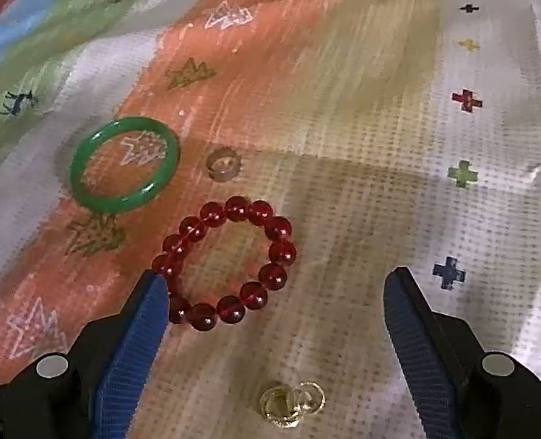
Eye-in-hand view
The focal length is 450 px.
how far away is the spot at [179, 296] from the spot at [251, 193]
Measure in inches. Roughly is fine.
~3 in
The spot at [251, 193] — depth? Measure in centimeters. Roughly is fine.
~24 cm
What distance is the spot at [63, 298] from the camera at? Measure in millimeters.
~220 mm
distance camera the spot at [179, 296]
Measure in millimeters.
~213 mm
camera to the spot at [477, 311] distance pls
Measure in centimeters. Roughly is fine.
~18 cm
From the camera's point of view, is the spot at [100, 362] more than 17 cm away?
no
